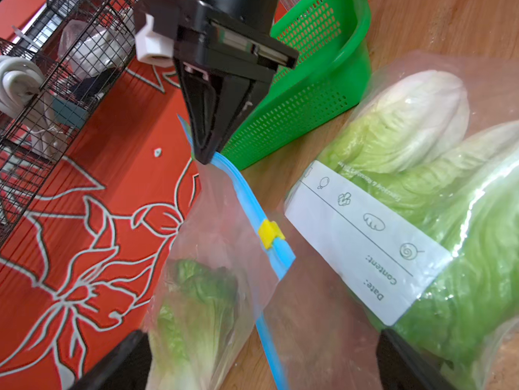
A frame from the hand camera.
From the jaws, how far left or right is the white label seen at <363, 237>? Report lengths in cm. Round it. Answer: right by 6
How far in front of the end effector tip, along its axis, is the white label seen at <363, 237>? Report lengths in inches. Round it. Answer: 3
